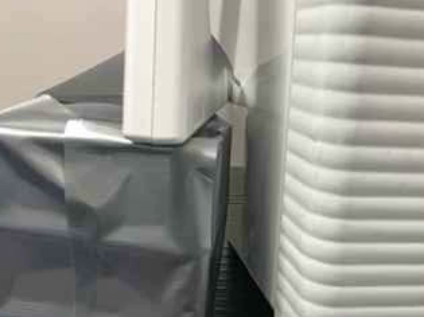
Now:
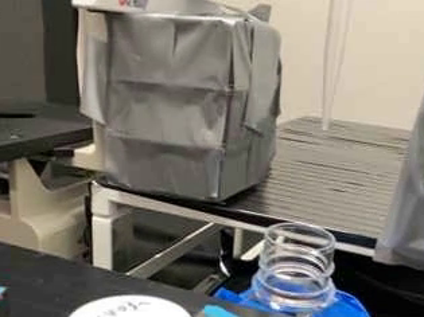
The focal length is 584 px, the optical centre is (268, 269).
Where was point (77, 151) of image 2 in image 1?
out of view
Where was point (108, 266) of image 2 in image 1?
out of view
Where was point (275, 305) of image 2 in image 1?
out of view
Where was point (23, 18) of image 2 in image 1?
out of view
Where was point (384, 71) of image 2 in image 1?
hidden
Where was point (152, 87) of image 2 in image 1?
out of view
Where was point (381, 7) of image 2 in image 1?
[67, 30]
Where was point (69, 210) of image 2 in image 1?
out of view
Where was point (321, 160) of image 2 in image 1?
out of view
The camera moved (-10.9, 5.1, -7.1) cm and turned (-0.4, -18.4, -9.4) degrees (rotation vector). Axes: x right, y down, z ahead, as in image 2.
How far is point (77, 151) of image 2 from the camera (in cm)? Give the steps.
Match in image 1: out of view, so can't triangulate
Estimated depth ~ 43.6 cm
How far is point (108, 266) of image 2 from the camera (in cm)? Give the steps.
Match in image 1: out of view, so can't triangulate
Estimated depth ~ 43.9 cm
